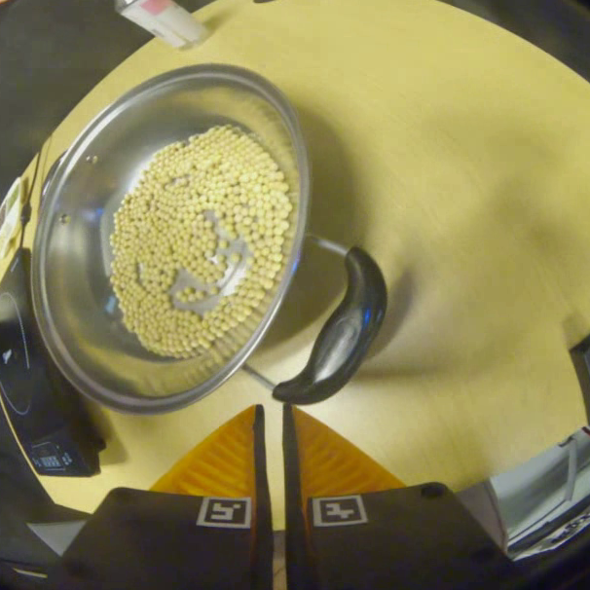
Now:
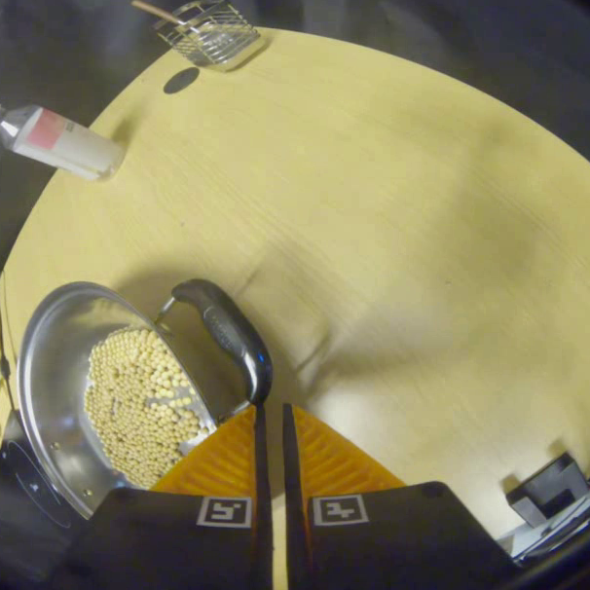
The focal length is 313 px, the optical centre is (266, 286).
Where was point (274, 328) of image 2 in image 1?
[333, 125]
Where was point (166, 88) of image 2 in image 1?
[256, 0]
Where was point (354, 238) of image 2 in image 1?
[406, 78]
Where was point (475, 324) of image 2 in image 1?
[503, 141]
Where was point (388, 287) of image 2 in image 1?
[432, 106]
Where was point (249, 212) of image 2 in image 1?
[323, 61]
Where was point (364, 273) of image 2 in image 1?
[413, 96]
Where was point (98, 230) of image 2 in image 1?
hidden
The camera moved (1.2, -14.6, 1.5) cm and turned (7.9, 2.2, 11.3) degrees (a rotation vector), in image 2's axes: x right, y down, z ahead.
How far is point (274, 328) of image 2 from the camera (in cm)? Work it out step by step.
In image 1: (333, 125)
Lens distortion: too large to triangulate
Estimated depth ≈ 20.4 cm
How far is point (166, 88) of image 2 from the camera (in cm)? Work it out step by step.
In image 1: (256, 0)
Lens distortion: too large to triangulate
Estimated depth ≈ 31.6 cm
